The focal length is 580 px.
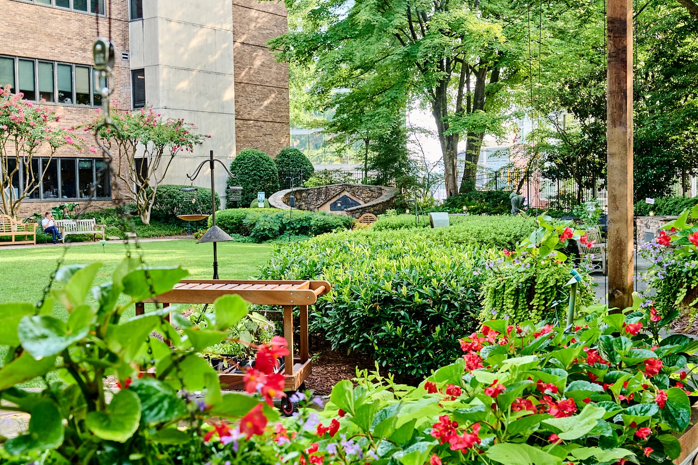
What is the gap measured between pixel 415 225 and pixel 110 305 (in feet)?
33.3

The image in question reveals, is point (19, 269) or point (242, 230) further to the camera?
point (242, 230)

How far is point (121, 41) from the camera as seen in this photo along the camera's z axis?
20.8 metres

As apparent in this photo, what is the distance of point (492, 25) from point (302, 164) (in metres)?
10.2

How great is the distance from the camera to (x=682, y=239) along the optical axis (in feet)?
9.27

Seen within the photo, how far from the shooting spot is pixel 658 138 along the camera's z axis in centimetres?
1661

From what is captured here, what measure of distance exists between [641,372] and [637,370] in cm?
12

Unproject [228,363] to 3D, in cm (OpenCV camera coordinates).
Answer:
(-85, 93, 408)

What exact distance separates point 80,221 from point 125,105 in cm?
579

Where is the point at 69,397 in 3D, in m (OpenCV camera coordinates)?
(-0.44, 0.26, 0.90)

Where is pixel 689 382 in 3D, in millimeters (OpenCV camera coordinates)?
(1687, 744, 2855)

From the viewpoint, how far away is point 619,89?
9.52ft

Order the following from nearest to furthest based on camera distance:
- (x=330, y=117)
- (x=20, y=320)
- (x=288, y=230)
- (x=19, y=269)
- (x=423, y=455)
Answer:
(x=20, y=320), (x=423, y=455), (x=19, y=269), (x=288, y=230), (x=330, y=117)

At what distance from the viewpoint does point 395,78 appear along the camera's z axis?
65.4 feet

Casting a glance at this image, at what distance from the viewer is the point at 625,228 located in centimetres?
291

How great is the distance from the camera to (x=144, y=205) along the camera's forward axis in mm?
19156

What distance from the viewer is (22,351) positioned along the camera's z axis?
2.89 ft

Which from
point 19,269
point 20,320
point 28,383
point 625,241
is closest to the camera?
point 20,320

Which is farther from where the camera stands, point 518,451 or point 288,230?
point 288,230

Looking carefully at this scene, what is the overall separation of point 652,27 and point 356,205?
1057cm

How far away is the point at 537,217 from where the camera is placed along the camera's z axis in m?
3.08

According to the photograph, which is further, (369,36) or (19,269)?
(369,36)

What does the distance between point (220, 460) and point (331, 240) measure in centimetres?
621
